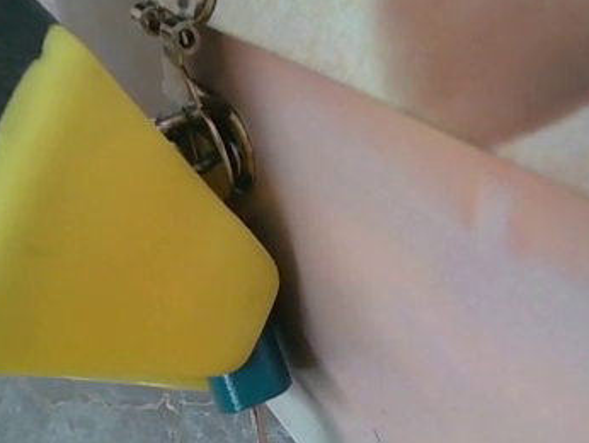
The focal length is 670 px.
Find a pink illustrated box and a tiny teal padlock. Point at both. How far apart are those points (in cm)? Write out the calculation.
Pink illustrated box: pixel (552, 326), depth ~ 5.2 cm
Tiny teal padlock: pixel (251, 382), depth ~ 8.8 cm
Gap in the image plane ~ 2.7 cm
Depth gap = 8.8 - 5.2 = 3.6 cm
Distance = sqrt(gap in the image plane**2 + depth gap**2) = sqrt(2.7**2 + 3.6**2) = 4.5 cm
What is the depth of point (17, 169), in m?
0.06
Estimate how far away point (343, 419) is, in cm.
9.2
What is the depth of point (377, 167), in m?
0.07
